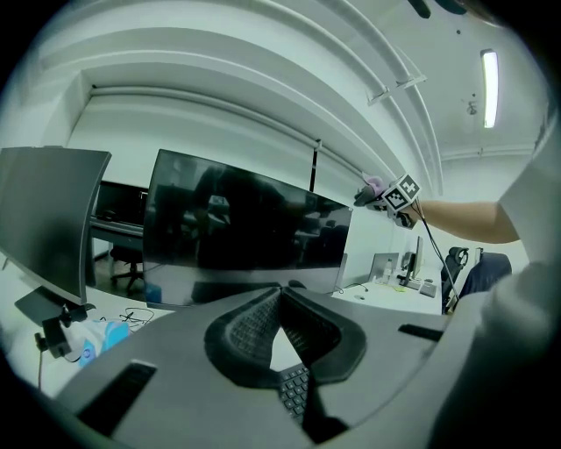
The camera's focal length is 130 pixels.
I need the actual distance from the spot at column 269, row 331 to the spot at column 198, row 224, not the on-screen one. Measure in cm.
27
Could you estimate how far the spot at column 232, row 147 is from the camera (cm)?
70
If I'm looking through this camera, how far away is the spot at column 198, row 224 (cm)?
27
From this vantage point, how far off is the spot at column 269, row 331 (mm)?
86
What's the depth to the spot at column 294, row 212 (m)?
0.38
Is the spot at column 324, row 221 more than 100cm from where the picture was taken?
nope
